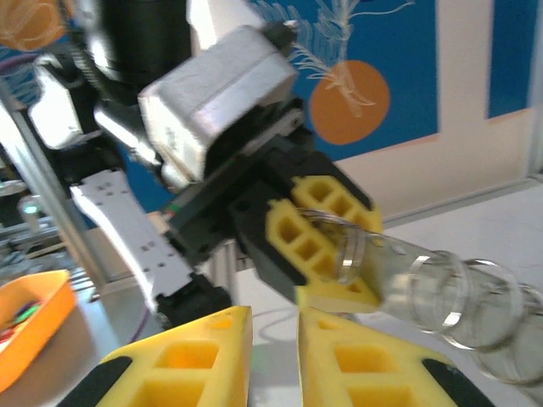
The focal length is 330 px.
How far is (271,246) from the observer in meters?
0.142

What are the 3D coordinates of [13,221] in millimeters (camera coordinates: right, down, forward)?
(-850, 60, 1093)

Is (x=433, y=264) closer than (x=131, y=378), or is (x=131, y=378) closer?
(x=131, y=378)

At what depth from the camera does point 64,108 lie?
0.233m

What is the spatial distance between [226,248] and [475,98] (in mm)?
619

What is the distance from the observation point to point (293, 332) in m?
0.491

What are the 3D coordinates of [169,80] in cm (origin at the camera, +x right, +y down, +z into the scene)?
(-2.9, -3.5, 9.5)

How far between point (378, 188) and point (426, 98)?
208mm

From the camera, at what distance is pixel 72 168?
42.7cm

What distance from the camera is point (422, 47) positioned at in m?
0.630

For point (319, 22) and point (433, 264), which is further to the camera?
point (319, 22)

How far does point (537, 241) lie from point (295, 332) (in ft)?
1.390

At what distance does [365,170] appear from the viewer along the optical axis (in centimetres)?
72.3

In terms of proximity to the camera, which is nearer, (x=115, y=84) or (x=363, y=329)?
(x=363, y=329)

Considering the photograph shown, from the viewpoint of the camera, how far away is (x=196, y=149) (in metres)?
0.102

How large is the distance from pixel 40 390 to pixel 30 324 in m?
0.106

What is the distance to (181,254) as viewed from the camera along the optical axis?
164 millimetres

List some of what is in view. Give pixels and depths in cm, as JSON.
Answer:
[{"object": "orange tray", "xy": [36, 316], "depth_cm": 55.7}]
